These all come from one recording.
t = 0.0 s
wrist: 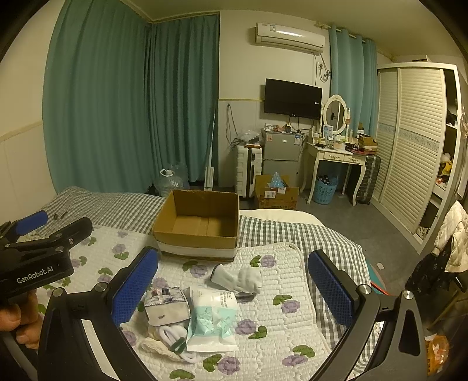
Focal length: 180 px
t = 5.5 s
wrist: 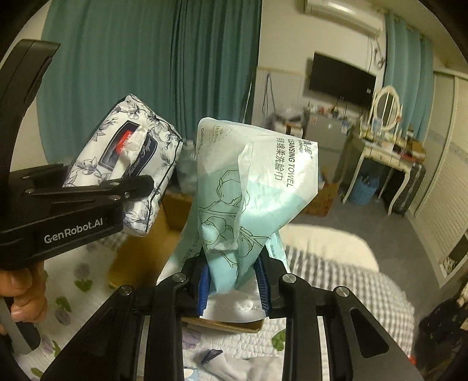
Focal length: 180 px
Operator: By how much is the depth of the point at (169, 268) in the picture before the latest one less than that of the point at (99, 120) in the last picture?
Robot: 0.46m.
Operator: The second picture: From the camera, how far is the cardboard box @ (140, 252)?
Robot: ~0.27m.
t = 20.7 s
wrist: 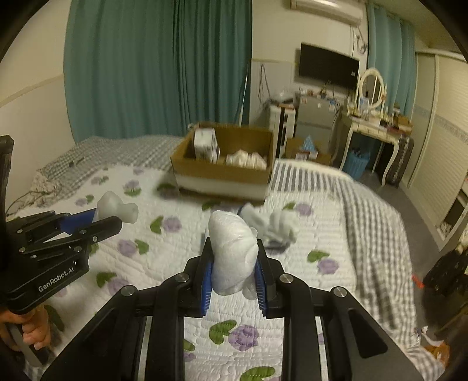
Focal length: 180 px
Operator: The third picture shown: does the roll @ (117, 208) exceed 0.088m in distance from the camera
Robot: Yes.
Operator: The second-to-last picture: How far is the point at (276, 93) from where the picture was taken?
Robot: ~1.62m.
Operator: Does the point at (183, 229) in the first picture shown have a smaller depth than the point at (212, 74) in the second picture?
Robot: Yes.
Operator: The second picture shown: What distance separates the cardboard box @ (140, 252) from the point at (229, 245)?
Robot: ~0.25m.
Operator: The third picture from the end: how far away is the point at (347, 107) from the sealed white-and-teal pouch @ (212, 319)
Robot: ~2.60m.
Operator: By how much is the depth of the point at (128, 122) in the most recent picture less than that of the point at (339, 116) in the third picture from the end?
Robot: 0.63m.
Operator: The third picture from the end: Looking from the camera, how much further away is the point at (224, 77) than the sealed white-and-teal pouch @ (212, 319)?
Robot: ~1.56m.
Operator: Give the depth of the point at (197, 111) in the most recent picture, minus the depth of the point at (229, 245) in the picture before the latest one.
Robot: 2.08m.
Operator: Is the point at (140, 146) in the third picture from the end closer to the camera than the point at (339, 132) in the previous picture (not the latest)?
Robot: No.
